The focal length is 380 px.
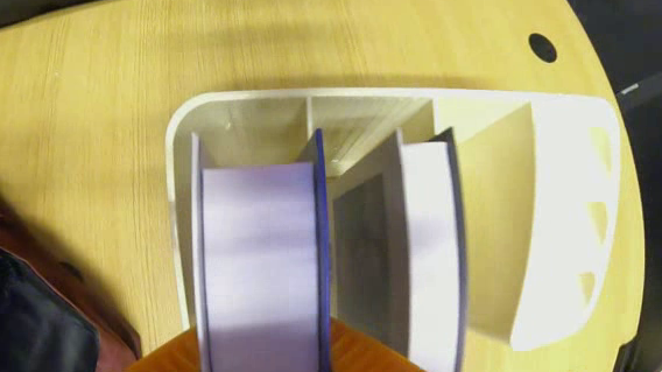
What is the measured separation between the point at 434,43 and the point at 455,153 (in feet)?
1.143

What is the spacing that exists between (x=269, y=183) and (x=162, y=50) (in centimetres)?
37.5

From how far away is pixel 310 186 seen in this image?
0.126 metres

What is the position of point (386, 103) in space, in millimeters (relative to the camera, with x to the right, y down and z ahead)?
(37, -59, 233)

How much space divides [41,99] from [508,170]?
52.9 cm

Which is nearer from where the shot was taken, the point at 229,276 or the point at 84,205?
the point at 229,276

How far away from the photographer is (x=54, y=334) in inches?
11.35

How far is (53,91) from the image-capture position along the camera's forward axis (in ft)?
1.188

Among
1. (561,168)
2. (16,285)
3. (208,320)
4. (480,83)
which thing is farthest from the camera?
(480,83)

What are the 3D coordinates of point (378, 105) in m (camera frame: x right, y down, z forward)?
(0.032, -0.058, 0.236)

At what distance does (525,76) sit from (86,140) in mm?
596

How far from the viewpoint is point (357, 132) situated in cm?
28.3

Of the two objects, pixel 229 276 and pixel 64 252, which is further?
pixel 64 252

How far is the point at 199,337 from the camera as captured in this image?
0.103 meters

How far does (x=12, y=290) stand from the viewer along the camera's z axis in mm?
283

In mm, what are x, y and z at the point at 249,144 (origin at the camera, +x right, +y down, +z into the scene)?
(-62, -36, 279)

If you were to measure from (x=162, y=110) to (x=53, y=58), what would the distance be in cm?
19.8

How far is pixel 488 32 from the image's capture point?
1.555 ft

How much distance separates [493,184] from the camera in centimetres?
30.6

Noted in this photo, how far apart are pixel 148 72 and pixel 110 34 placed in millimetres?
97

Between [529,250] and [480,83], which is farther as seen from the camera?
[480,83]

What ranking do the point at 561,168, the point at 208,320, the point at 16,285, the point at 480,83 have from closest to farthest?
the point at 208,320 → the point at 561,168 → the point at 16,285 → the point at 480,83

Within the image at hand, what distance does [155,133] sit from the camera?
38.0cm
